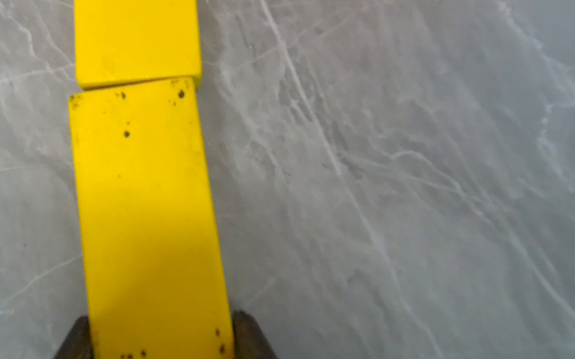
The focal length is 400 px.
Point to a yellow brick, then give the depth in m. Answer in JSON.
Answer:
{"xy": [147, 233], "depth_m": 0.088}

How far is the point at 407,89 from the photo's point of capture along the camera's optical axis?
0.123 m

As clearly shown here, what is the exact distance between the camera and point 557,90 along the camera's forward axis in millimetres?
134

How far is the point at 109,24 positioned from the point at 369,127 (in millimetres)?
74

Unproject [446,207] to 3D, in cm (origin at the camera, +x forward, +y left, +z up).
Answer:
(12.4, -3.8, -0.5)

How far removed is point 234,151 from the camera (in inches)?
4.27

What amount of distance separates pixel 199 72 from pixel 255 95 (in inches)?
0.82

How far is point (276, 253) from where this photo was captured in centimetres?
11.1

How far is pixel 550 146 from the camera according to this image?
13.2 cm

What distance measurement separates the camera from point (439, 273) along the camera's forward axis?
0.401 feet

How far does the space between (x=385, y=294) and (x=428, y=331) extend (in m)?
0.013

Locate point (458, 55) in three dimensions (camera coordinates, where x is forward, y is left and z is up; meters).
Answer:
(0.127, -0.045, 0.033)

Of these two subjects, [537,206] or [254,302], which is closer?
[254,302]

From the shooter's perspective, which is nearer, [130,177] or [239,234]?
[130,177]

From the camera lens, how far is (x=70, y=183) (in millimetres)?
96

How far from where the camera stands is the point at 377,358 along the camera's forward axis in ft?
0.383

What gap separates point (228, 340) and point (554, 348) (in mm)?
83

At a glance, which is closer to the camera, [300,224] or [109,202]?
[109,202]
